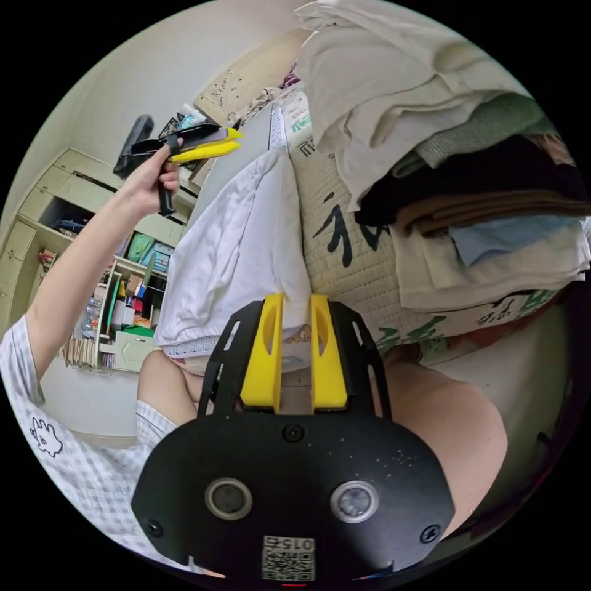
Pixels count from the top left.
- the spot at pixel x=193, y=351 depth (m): 0.341
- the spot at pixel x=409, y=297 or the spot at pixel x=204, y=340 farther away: spot at pixel x=204, y=340
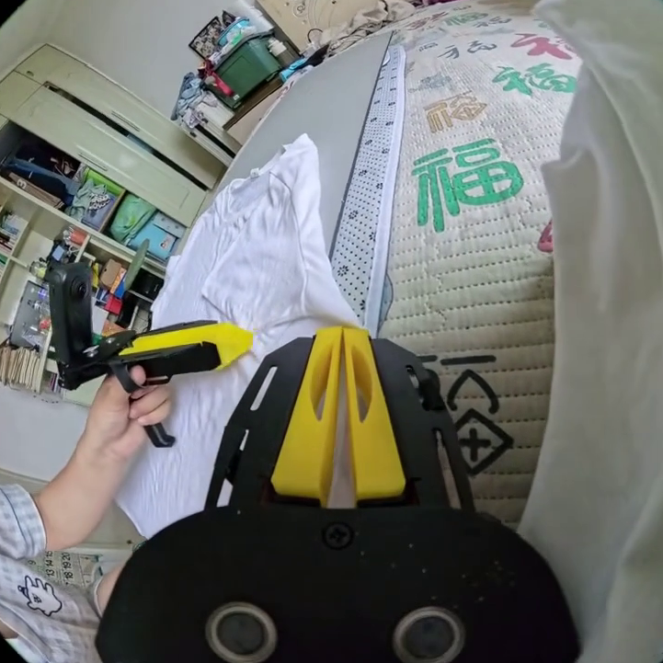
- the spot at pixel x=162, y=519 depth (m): 0.254
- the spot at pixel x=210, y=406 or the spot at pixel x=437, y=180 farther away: spot at pixel x=210, y=406
